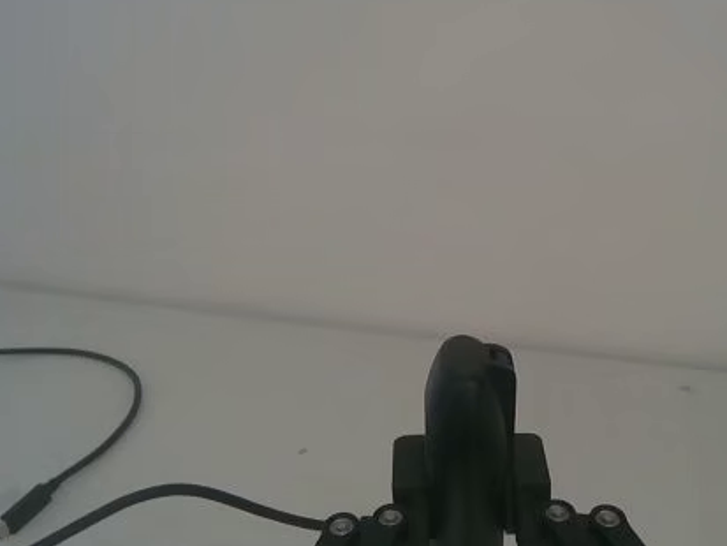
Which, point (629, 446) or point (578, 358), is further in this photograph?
point (578, 358)

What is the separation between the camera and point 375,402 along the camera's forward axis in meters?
0.397

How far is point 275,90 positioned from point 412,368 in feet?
0.638

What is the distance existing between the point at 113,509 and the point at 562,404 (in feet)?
0.789

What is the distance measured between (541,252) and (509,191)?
47mm

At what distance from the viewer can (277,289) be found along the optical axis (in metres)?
0.516

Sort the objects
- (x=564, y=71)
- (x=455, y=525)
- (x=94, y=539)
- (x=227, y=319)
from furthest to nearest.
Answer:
(x=227, y=319), (x=564, y=71), (x=94, y=539), (x=455, y=525)

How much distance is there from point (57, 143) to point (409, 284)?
0.265m

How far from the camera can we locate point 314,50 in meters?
0.430

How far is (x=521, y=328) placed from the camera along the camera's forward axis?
475 millimetres

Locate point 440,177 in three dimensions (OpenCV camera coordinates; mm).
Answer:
(50, -61, 446)

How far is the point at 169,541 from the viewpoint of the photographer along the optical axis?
32.2cm

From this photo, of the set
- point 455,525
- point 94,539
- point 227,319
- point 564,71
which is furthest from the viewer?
point 227,319

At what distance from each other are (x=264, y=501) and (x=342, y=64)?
25.6 cm

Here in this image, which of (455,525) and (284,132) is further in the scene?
(284,132)

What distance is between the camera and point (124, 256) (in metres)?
0.541

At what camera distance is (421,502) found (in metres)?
0.149

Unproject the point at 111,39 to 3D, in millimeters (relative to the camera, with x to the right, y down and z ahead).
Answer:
(-158, -147, 464)

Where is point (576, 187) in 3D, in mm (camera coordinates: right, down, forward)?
(133, -53, 425)

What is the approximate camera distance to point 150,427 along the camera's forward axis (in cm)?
39.4

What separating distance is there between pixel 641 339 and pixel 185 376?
29.8 cm

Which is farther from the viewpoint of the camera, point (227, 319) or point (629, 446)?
point (227, 319)

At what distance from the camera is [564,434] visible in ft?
1.186
